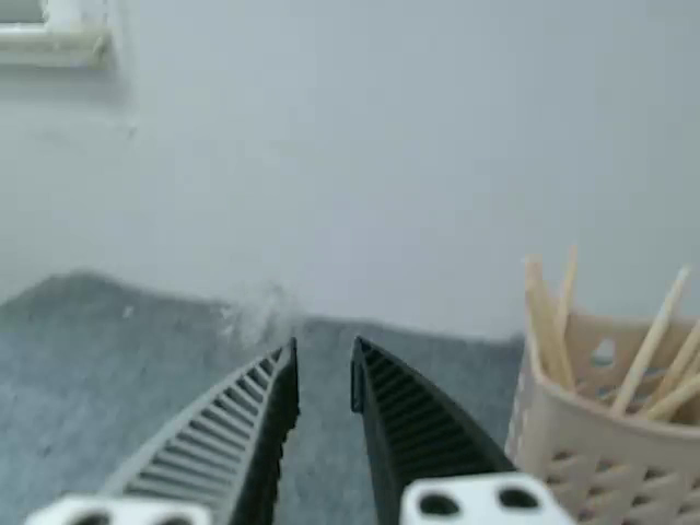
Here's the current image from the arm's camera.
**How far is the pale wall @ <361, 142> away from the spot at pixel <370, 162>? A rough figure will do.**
2 centimeters

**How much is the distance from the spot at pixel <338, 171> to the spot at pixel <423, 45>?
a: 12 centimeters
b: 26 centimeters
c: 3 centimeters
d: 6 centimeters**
a

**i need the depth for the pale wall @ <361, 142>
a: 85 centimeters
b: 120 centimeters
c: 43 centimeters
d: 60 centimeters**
c

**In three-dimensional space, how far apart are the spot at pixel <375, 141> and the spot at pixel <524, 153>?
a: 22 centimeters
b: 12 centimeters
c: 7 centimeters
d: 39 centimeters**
b

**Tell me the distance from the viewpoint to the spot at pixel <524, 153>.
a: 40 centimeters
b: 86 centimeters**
a

